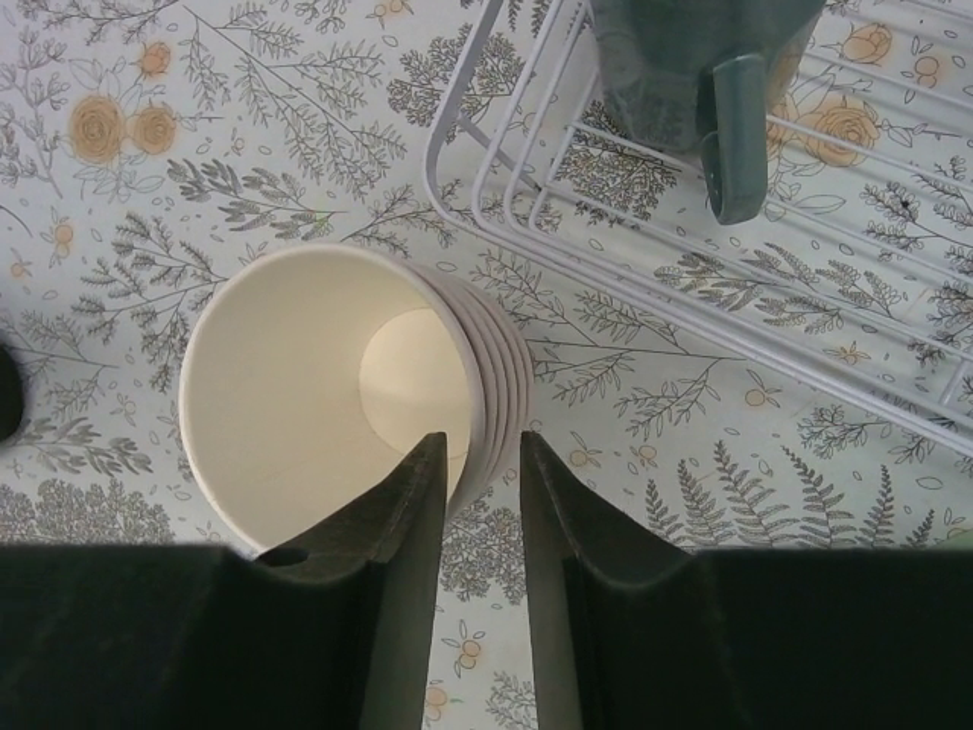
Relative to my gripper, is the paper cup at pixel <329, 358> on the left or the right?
Easy: left.
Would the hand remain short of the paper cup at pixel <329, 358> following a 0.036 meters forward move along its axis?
yes
